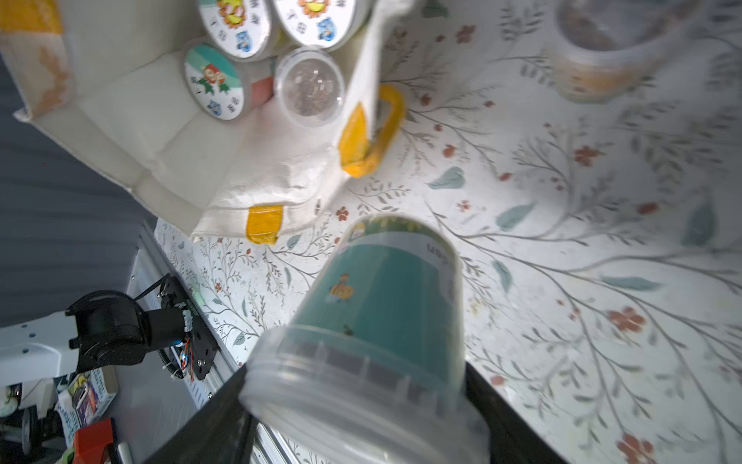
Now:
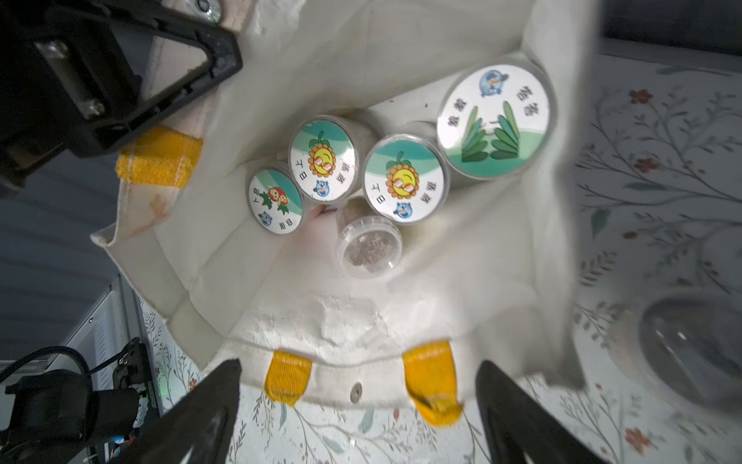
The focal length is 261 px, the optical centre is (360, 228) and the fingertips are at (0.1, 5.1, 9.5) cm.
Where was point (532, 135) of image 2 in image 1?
out of view
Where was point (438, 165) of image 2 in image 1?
out of view
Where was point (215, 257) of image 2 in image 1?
[172, 146]
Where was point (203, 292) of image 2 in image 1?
[168, 174]
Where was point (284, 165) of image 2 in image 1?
[204, 35]
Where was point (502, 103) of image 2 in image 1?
out of view
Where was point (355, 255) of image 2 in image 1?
[299, 102]
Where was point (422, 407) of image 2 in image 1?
[349, 165]
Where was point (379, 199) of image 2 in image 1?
[299, 28]
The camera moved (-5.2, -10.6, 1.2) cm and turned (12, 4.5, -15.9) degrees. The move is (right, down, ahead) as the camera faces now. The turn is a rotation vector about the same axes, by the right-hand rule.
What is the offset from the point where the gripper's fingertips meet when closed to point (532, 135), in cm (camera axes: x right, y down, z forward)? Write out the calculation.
Same point in image 1: out of view, so can't triangulate
Depth ≈ 19.1 cm
Right of the camera ≈ 12.6 cm
Down from the camera ≈ -6.3 cm
From the fingertips = (right, down, depth) − fingertips = (12.6, -6.3, 19.1) − (0.1, 5.1, 9.5) = (12.5, -11.4, 9.6) cm
Would the fingertips close on that exact spot? no
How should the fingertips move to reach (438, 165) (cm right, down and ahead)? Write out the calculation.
Same point in image 1: out of view, so can't triangulate
Depth ≈ 22.6 cm
Right of the camera ≈ 6.7 cm
Down from the camera ≈ -5.1 cm
From the fingertips = (right, down, depth) − fingertips = (6.7, -5.1, 22.6) − (0.1, 5.1, 9.5) = (6.6, -10.2, 13.1) cm
Would the fingertips close on that exact spot? no
